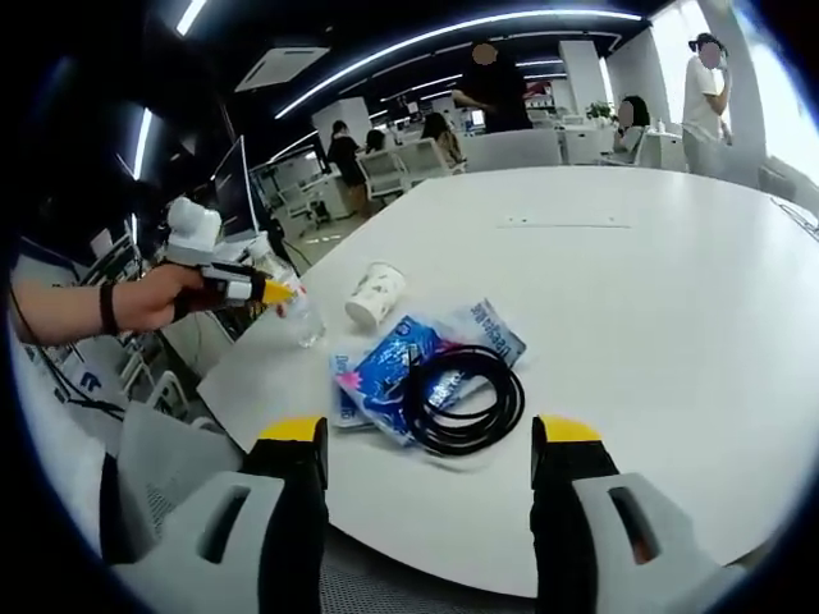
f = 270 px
what length is the cup seen at (379, 288) 0.095 m.
Taking depth into account, what's the distance between the cup seen at (379, 288) and the bottle seen at (300, 314)? 0.123 m.
Jaw opening for the cup seen at (379, 288)? 0.056 m.
